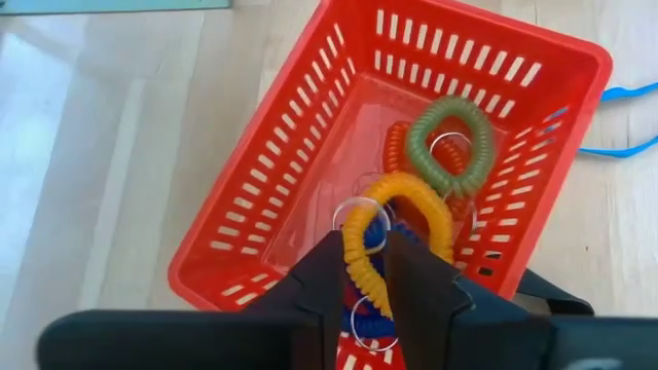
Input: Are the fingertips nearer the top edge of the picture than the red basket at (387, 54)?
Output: No.
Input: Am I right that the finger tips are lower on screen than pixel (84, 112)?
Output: Yes.
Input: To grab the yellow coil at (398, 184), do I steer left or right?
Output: To center on the yellow coil at (398, 184), the arm must translate right.
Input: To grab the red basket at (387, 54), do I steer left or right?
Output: To center on the red basket at (387, 54), the arm must translate right.
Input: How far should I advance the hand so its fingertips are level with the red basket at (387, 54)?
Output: The approach-axis offset between the TCP and the red basket at (387, 54) is 8.8 centimeters.
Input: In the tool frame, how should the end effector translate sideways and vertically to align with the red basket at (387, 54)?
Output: The sideways and vertical offset from the gripper's axis to the red basket at (387, 54) is 1.8 centimeters right and 6.2 centimeters up.
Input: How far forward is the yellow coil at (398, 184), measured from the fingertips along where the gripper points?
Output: Counting only the direction the gripper points, the yellow coil at (398, 184) is ahead of the jaw tips by 3.3 centimeters.
